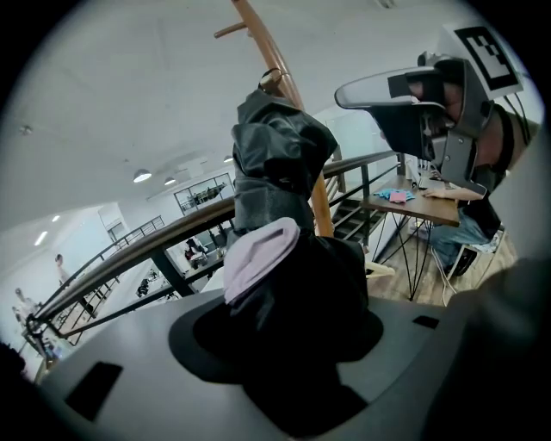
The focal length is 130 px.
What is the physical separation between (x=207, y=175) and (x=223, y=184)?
1047 millimetres

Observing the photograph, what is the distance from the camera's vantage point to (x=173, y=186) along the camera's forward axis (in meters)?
4.876

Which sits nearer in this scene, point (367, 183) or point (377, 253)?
point (367, 183)

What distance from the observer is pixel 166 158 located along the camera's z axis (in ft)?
12.442

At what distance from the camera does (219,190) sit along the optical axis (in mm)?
6621

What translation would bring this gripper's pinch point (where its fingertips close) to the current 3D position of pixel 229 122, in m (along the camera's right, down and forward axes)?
(-1.533, -3.393, 3.511)

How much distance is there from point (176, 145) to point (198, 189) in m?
2.793

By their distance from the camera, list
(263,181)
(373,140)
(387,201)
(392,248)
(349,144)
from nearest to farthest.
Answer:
1. (263,181)
2. (387,201)
3. (392,248)
4. (373,140)
5. (349,144)

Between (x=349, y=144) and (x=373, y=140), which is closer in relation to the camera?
(x=373, y=140)

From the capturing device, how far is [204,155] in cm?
483.3

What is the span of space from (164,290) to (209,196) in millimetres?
6920

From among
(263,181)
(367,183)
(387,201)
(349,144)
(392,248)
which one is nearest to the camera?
(263,181)

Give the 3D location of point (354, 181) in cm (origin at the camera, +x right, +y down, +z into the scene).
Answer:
(236.1, -121.6, 344.0)

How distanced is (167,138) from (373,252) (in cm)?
542.1

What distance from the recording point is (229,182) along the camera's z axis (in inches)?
266.93

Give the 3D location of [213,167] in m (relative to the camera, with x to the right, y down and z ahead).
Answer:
(-2.827, -2.535, 5.469)

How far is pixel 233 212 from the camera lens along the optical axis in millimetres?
494

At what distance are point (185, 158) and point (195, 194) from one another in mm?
2040

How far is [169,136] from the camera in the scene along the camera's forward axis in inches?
111.82

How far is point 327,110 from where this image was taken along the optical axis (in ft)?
8.466

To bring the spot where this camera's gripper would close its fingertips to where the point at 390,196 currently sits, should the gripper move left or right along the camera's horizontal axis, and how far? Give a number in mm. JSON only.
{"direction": "right", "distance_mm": 755}

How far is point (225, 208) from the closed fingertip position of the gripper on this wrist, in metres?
0.431

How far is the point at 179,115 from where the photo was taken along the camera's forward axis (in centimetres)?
231.9

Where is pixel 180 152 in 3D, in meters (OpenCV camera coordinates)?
(-3.574, -2.655, 3.942)

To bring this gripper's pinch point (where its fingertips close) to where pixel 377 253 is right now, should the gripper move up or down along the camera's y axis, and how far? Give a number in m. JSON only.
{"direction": "down", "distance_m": 0.279}

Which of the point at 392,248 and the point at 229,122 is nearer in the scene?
the point at 392,248

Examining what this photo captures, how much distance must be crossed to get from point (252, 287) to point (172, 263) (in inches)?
20.93
